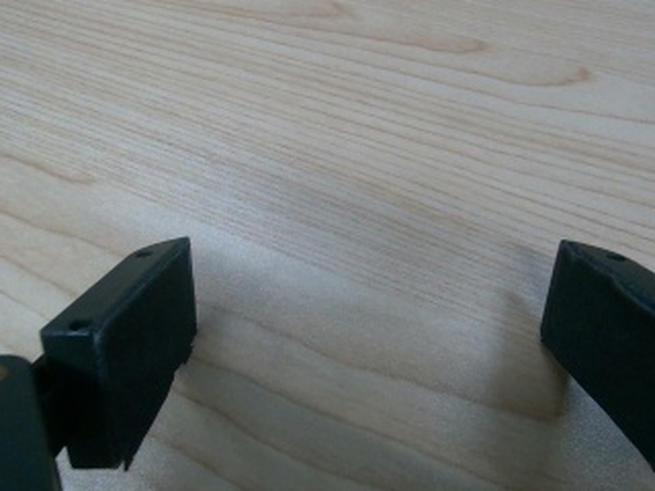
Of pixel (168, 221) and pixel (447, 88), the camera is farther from pixel (447, 88).
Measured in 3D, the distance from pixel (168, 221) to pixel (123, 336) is 5.5 cm.
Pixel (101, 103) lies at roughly 13.4 cm from the camera.
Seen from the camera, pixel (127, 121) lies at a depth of 13.1 cm.
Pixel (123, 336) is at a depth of 6.5 cm.
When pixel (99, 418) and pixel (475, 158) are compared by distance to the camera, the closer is pixel (99, 418).
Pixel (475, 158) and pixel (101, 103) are 11.2 cm apart.
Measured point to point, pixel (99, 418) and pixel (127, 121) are 9.6 cm apart.
